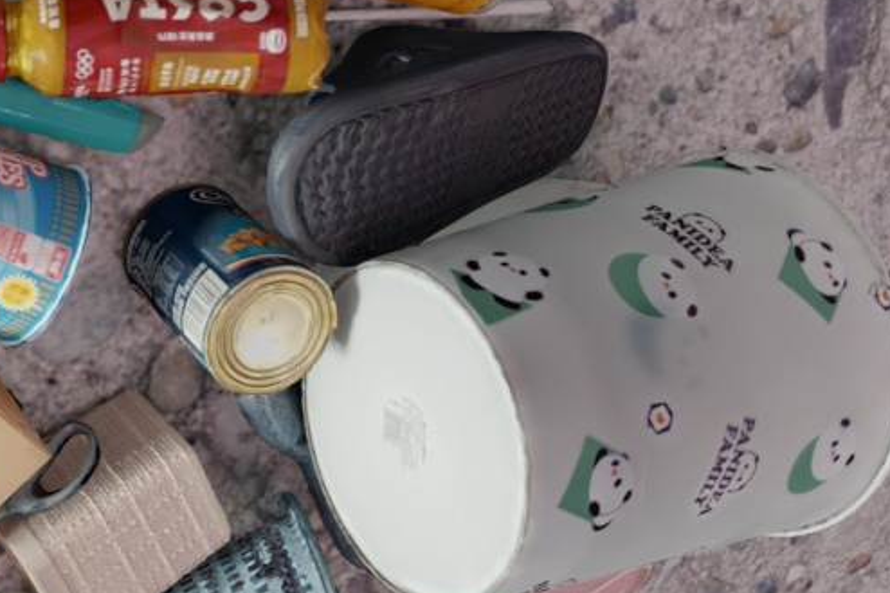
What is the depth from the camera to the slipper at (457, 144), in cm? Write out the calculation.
Edges: (270, 217), (600, 42)
Real span parallel to the image plane: about 20.5 cm
Span in pixels = sqrt((600 - 270)^2 + (217 - 42)^2) = 374 px
Focal length: about 1650 px
Depth = focal length * real span / span in pixels = 1650 * 20.5 / 374 = 90.4 cm
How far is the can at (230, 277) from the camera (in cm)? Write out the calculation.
Edges: (143, 206), (309, 370)
Real span parallel to the image plane: about 12.3 cm
Span in pixels = sqrt((309 - 143)^2 + (370 - 206)^2) = 233 px
Depth = focal length * real span / span in pixels = 1650 * 12.3 / 233 = 87.1 cm
